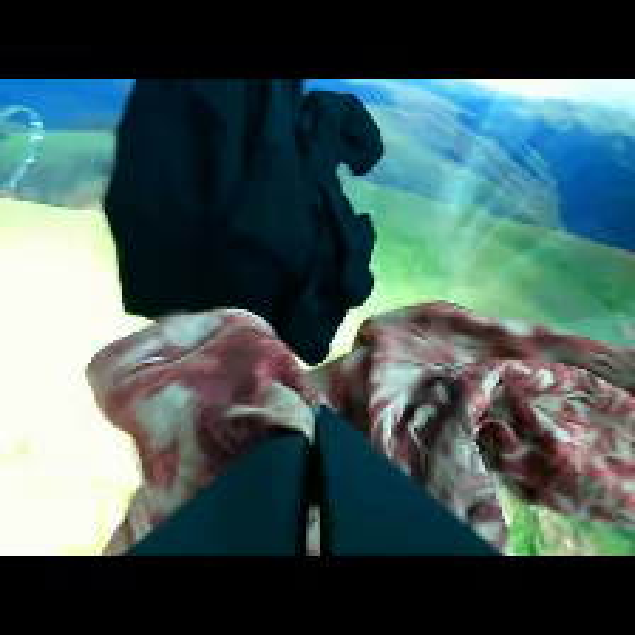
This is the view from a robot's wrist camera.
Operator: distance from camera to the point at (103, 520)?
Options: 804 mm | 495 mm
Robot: 495 mm
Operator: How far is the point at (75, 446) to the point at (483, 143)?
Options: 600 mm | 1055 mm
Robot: 600 mm
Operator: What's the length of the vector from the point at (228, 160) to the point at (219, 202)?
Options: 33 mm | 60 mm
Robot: 33 mm
